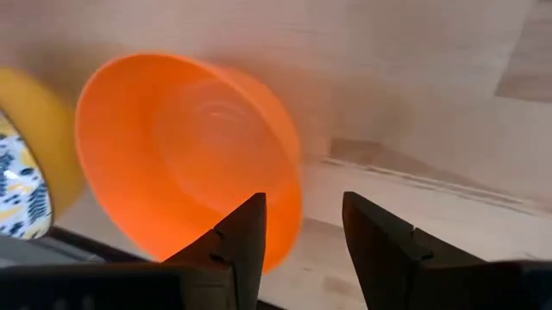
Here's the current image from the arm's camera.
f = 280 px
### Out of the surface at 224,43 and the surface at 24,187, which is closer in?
The surface at 224,43

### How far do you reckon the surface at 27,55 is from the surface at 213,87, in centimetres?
Approx. 14.9 cm

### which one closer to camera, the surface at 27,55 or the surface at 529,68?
The surface at 529,68

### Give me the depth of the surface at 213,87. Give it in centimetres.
Approx. 14.6 cm

